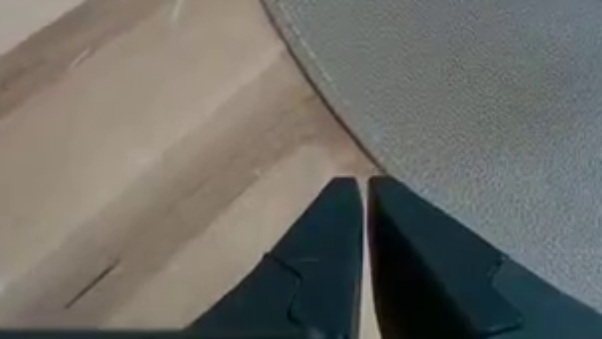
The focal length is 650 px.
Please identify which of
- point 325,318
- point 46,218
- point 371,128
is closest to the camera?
point 325,318

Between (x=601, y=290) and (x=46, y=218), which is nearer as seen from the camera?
(x=46, y=218)

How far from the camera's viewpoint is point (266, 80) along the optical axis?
17.1cm

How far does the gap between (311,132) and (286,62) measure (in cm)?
2.1

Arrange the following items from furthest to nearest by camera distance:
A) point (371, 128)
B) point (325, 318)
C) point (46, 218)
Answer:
point (371, 128)
point (46, 218)
point (325, 318)

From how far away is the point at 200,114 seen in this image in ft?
0.53

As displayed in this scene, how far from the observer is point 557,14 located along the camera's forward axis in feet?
0.67

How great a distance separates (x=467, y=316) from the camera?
0.209 ft

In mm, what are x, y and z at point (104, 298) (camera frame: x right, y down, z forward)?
(-43, 28, 143)

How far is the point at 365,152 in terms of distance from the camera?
17.2cm

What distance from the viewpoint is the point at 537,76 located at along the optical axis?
195 millimetres

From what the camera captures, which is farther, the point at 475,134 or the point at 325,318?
the point at 475,134

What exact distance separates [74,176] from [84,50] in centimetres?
3.3

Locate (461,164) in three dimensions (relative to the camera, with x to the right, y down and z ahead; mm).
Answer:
(44, -2, 178)

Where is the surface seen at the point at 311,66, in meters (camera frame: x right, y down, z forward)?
(0.003, -0.028, 0.176)

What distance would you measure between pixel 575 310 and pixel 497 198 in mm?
117

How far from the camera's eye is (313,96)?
174 mm

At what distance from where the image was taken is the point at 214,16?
0.566 feet

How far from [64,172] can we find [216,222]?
3.7 cm

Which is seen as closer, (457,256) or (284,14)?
(457,256)

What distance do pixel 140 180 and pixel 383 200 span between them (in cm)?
7.6

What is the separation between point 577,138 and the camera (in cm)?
19.1

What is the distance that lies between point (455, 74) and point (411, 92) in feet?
0.05
